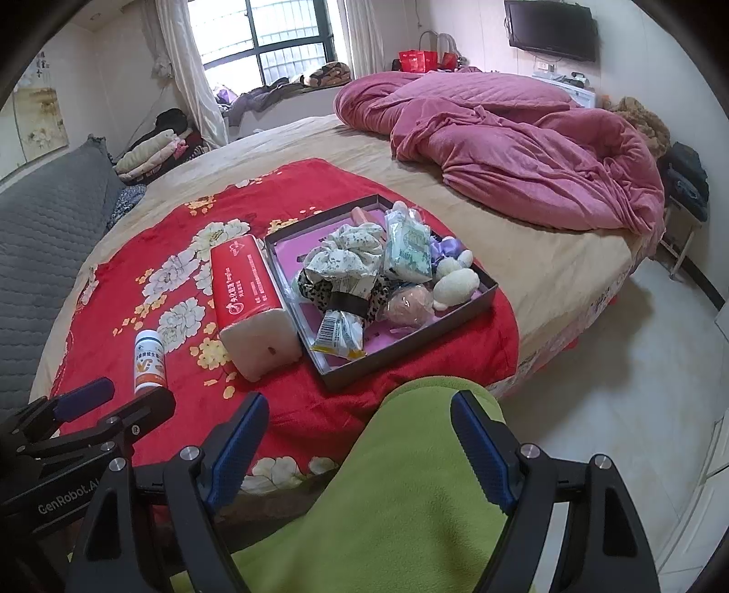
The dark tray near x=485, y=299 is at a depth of 29.9 centimeters.
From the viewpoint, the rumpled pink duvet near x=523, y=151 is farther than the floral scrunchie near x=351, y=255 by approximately 15.4 centimeters.
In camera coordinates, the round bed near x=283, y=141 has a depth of 111.4 centimeters.
